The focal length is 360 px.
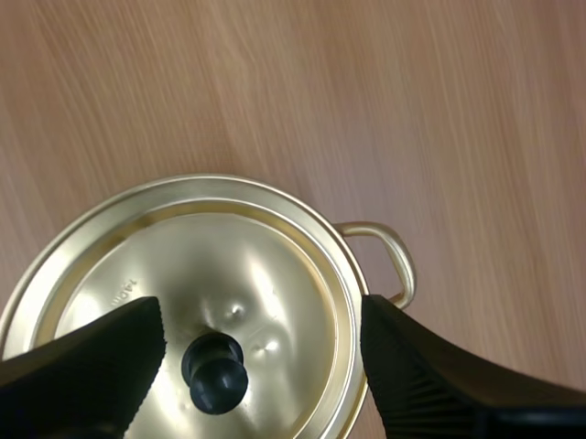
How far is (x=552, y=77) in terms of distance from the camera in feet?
1.14

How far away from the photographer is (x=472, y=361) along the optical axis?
71 millimetres

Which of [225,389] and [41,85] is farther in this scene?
[41,85]

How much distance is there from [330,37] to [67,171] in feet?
0.67

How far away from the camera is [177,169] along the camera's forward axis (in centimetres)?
22.9

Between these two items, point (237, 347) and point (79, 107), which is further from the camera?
point (79, 107)

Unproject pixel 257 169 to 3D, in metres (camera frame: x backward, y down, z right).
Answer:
(-0.247, -0.034, -0.029)

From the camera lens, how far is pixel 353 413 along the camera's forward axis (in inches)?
7.40

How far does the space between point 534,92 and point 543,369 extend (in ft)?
0.87

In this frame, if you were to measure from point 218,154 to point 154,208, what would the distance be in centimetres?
10.3

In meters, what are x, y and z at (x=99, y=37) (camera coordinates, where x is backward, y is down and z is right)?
(-0.215, -0.111, -0.122)

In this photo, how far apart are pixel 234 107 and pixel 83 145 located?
0.10m

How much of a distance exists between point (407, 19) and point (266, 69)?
0.437 ft

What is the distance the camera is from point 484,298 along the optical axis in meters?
0.31

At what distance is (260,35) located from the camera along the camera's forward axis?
0.25m

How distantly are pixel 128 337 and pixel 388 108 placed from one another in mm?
250

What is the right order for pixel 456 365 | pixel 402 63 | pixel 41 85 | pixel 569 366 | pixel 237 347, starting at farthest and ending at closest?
pixel 569 366
pixel 402 63
pixel 41 85
pixel 237 347
pixel 456 365

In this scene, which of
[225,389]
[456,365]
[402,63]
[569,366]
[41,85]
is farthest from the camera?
[569,366]

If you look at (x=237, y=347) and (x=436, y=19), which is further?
(x=436, y=19)

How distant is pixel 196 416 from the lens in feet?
0.55

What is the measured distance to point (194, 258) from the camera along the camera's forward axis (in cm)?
15.4

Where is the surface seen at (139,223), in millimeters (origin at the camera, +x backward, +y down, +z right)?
(-144, 2, -65)

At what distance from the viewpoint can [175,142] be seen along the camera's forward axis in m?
0.23
